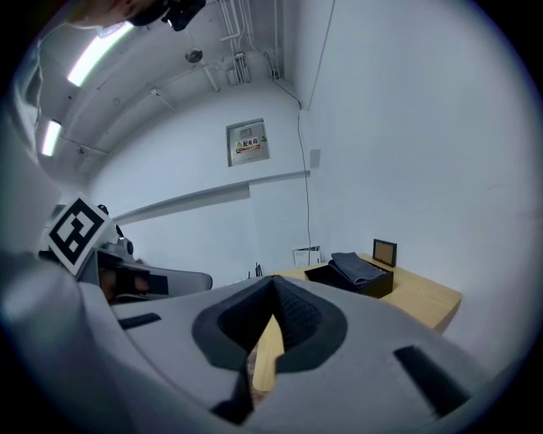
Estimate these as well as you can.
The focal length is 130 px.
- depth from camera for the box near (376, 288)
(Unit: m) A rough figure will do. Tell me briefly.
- Looks like 0.3 meters.
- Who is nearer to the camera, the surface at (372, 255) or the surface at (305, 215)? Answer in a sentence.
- That would be the surface at (372, 255).
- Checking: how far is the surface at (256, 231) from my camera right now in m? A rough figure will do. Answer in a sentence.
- The camera is 1.3 meters from the surface at (256, 231).
